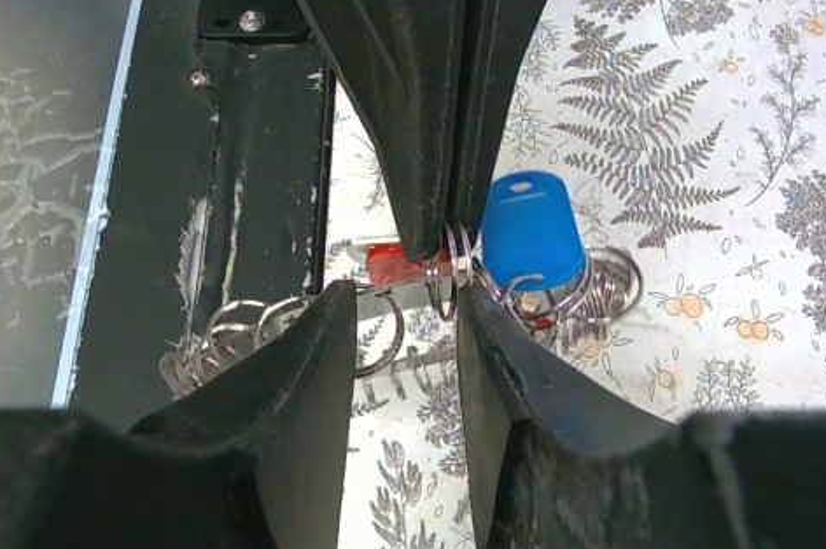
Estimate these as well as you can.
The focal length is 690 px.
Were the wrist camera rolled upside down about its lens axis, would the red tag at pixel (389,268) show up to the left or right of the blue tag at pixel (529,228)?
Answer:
right
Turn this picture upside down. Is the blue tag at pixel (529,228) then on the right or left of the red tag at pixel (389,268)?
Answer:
left
